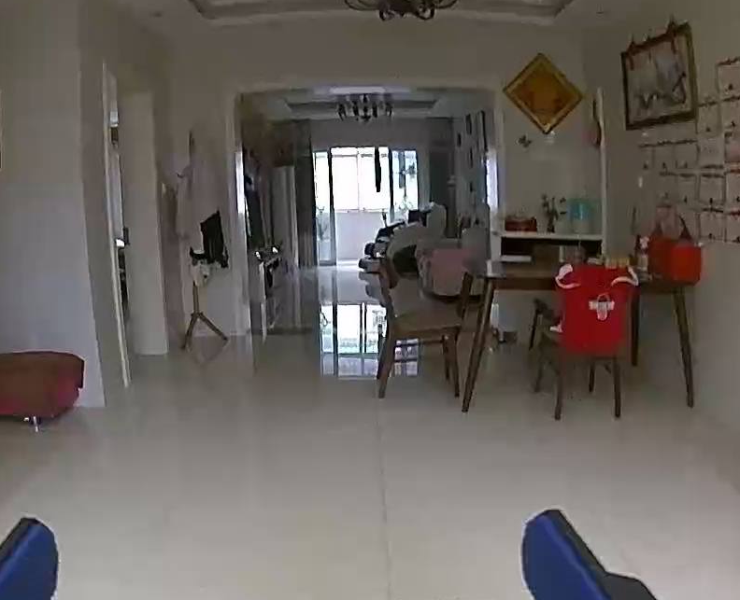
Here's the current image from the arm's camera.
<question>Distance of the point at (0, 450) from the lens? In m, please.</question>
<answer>2.64 m</answer>
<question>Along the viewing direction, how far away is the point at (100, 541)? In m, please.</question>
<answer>1.92 m</answer>
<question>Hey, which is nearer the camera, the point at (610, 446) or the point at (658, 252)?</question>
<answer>the point at (610, 446)</answer>
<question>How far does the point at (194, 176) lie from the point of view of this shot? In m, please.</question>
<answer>4.92 m</answer>
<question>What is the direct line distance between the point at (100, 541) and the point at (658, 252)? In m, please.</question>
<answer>3.62 m</answer>
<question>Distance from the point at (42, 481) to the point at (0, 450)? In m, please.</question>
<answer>0.58 m</answer>
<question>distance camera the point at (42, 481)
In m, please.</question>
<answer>2.33 m</answer>
